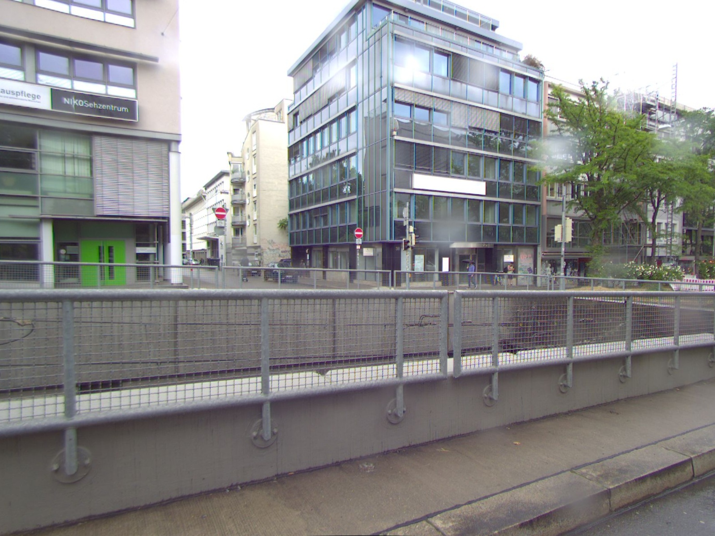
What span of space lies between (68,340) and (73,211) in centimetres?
1279

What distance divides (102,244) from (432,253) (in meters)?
19.8

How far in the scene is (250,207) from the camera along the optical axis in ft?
184

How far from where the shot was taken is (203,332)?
33.5ft

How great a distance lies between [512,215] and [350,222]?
56.1ft

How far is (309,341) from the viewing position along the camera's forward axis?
1151cm

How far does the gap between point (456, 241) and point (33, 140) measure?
2342 cm

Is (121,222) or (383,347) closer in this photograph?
(383,347)

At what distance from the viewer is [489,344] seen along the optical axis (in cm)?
1490

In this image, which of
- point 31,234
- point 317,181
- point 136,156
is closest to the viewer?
point 31,234

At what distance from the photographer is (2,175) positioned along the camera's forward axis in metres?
18.1

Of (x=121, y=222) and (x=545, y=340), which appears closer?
(x=545, y=340)

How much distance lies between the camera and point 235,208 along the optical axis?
60.7 m

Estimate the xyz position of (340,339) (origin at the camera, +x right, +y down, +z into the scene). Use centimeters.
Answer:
(-45, 187, 1203)

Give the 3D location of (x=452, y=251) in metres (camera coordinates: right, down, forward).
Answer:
(6.76, -1.14, 31.15)

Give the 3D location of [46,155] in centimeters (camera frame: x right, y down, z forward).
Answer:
(-1319, -459, 1895)

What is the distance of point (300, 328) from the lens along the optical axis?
11439mm

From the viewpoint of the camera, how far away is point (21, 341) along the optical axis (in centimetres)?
859

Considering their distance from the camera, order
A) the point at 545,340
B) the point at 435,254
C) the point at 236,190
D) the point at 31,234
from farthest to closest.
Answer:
the point at 236,190 > the point at 435,254 > the point at 31,234 > the point at 545,340

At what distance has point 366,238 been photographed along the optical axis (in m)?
29.3

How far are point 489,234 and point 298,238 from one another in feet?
55.9

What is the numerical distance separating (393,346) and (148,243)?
49.2 feet

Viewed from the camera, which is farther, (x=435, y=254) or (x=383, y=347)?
(x=435, y=254)
